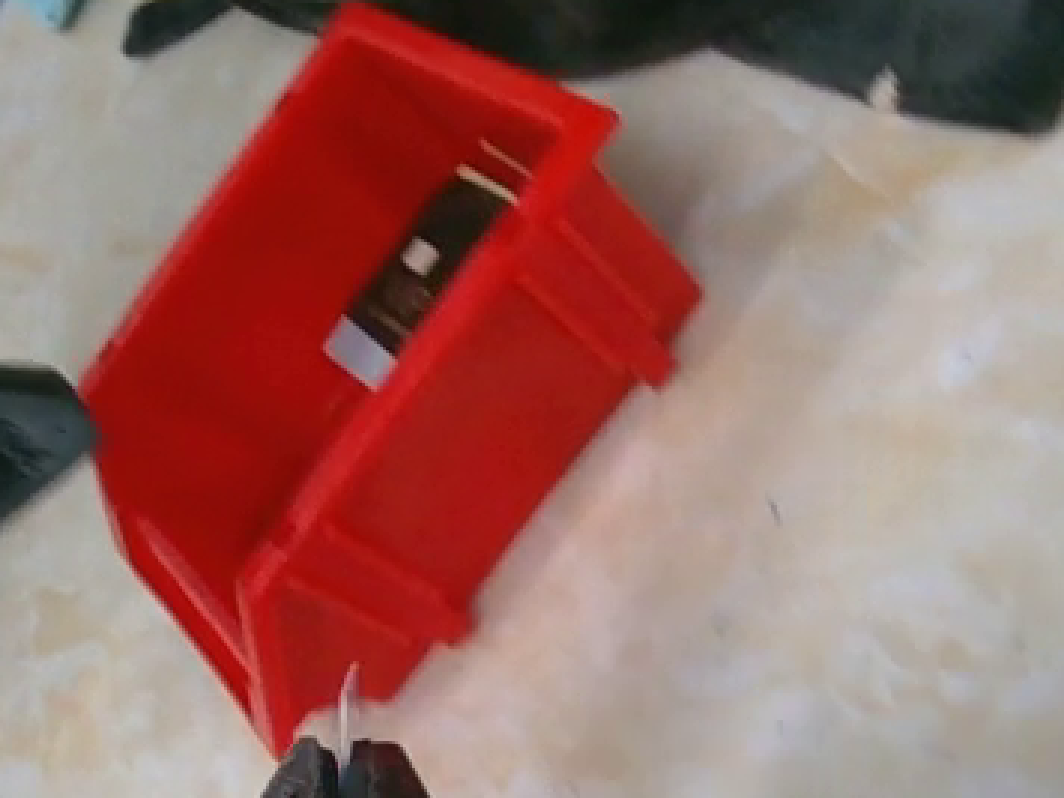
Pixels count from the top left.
teleop here, will the red box at x=321, y=500 fit between the pads at 6 cm open? Reply YES or NO.
=> NO
What distance is the red box at x=321, y=500 from the camera at (centimeters)? Roughly is fine. Tell me briefly.
=> Roughly 30 cm from the viewpoint.
